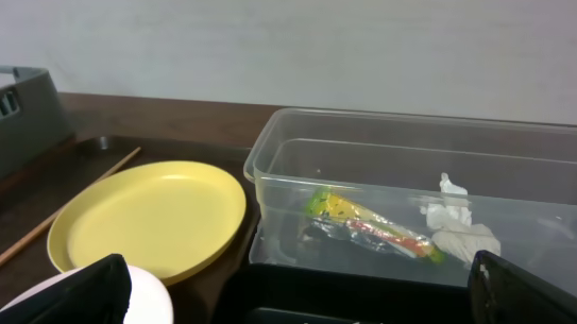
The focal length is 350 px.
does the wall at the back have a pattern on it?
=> no, it looks plain and pale with no pattern.
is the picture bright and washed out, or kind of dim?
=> it's kind of dim, with the lower part of the scene looking quite dark.
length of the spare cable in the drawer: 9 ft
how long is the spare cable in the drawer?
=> 9 ft
Is it the case that point <533, 194> lies farther from the camera than point <340, 35>?
=> Nope
So how far away from us is the wrapper at pixel <370, 223> in this picture? A rough figure will do.
=> Around 11 inches
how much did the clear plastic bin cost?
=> can't tell from a photo
how far away is point <303, 149> from the camera in this shot
A rough figure will do.
=> Around 14 inches
What's the depth to the yellow plate at pixel <152, 218>? A rough figure will do.
=> Around 14 inches
